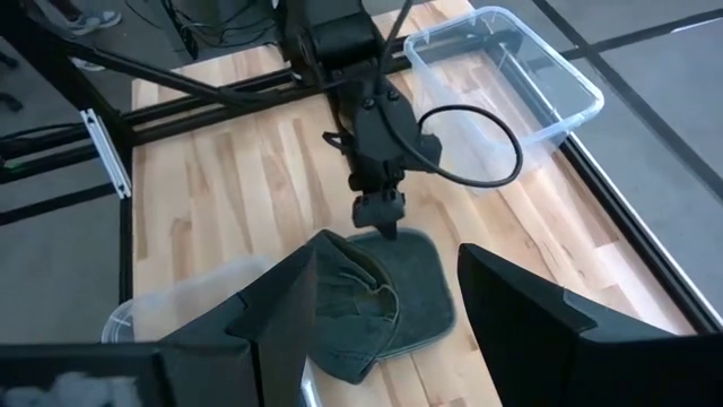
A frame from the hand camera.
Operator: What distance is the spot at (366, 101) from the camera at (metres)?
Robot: It's roughly 0.336 meters from the lens.
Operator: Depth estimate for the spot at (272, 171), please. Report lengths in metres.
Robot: 0.640 meters from the camera.
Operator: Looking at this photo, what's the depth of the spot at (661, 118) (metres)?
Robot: The camera is 1.656 meters from the spot at (661, 118).
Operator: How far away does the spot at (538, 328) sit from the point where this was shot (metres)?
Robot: I'd estimate 0.067 meters.
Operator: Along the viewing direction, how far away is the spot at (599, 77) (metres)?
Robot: It's roughly 1.792 meters from the lens.
